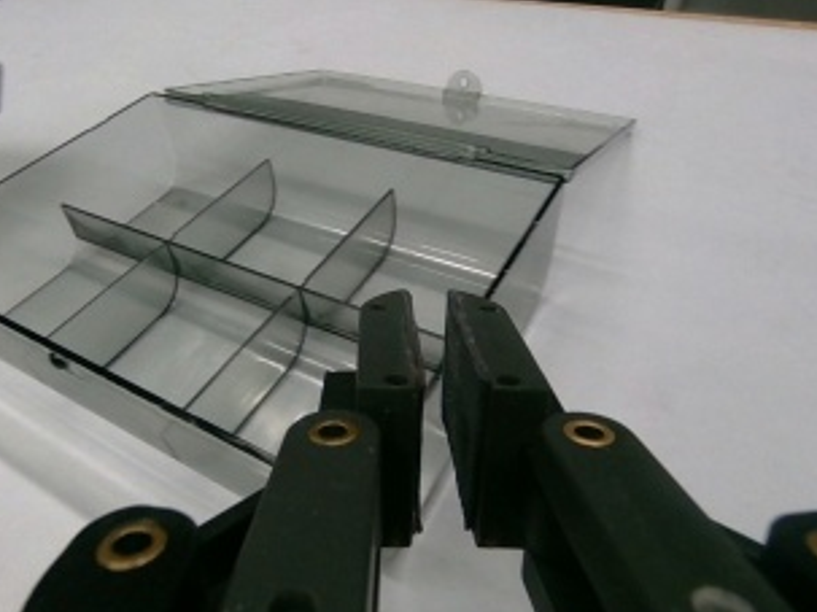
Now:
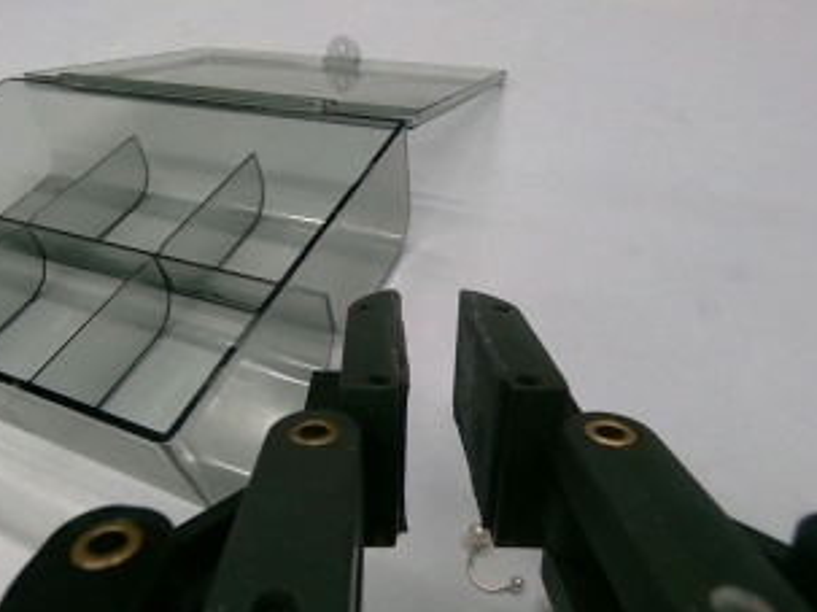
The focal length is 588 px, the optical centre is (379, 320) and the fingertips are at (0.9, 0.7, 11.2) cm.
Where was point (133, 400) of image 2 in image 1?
[266, 430]
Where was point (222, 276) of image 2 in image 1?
[350, 311]
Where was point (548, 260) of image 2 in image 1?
[691, 327]
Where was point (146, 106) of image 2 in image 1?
[288, 133]
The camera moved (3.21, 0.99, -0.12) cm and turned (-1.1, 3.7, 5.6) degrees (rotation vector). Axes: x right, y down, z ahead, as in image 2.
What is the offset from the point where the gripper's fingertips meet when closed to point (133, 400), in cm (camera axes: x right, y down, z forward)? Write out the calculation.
In image 1: (266, 430)
Lens distortion: small
Without the rotation = (266, 430) rotated by (1.1, -3.7, -5.6) degrees = (238, 432)
Parallax in x = 238 - 133 = 105 px
Pixels from centre = 238 - 379 = -141 px
Depth = (focal length * move right - pixels from centre * move ahead) / parallax = (588 * 3.21 - (-141) * (-0.12)) / 105 = (1887.48 - 16.92) / 105 = 1870.56 / 105 = 17.8 cm
Right of the camera = (x - centre x) * depth / focal length = (133 - 379) * 17.8 / 588 = -7.4 cm
Down from the camera = (y - centre y) * depth / focal length = (400 - 320) * 17.8 / 588 = 2.4 cm
From the fingertips = (right, down, depth) - fingertips = (-7.4, 2.4, 17.8) - (0.9, 0.7, 11.2) = (-8.3, 1.7, 6.6) cm
Would the fingertips close on that exact spot? no
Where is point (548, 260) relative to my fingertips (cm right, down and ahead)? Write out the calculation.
In image 1: (691, 327)
Lens distortion: small
Without the rotation = (691, 327) rotated by (1.1, -3.7, -5.6) degrees = (643, 288)
Parallax in x = 643 - 548 = 95 px
Pixels from centre = 643 - 379 = 264 px
Depth = (focal length * move right - pixels from centre * move ahead) / parallax = (588 * 3.21 - 264 * (-0.12)) / 95 = (1887.48 - (-31.68)) / 95 = 1919.16 / 95 = 20.2 cm
Right of the camera = (x - centre x) * depth / focal length = (548 - 379) * 20.2 / 588 = 5.8 cm
Down from the camera = (y - centre y) * depth / focal length = (260 - 320) * 20.2 / 588 = -2.1 cm
From the fingertips = (right, down, depth) - fingertips = (5.8, -2.1, 20.2) - (0.9, 0.7, 11.2) = (4.9, -2.8, 9.0) cm
Would the fingertips close on that exact spot? no
